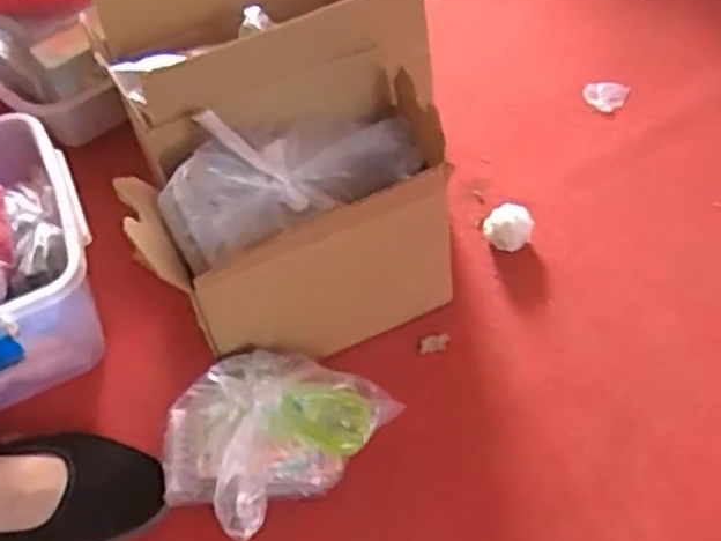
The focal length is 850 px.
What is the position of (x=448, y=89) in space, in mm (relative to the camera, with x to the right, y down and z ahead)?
(96, -196, 920)

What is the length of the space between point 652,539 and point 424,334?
22.9cm

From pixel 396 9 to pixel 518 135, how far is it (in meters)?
0.255

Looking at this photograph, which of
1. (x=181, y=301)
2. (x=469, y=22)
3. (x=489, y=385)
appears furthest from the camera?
(x=469, y=22)

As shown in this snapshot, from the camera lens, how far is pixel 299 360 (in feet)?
2.066

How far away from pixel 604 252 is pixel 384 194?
0.299 m

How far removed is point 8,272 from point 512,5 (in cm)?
67.8

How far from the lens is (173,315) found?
74.3cm

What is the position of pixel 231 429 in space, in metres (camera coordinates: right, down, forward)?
(-0.087, 0.108, 0.589)

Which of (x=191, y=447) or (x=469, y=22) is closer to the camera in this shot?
(x=191, y=447)

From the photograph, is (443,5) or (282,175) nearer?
(282,175)

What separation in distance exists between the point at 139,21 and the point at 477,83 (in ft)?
1.181

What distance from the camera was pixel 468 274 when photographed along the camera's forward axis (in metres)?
0.733

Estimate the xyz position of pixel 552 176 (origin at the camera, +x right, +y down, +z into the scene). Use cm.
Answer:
(18.5, -9.1, 81.2)

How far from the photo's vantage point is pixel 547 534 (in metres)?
0.581

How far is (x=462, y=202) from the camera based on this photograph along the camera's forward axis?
0.817 m

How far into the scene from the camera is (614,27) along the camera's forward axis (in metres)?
0.990

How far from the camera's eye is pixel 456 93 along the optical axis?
0.910 m

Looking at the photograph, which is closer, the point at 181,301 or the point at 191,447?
the point at 191,447

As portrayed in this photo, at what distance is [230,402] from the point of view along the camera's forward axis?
1.966 ft

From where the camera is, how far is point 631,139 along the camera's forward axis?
86.1 cm

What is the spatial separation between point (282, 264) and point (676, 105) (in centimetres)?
53.1

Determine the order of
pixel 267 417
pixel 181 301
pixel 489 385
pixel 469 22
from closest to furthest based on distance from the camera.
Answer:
pixel 267 417 < pixel 489 385 < pixel 181 301 < pixel 469 22
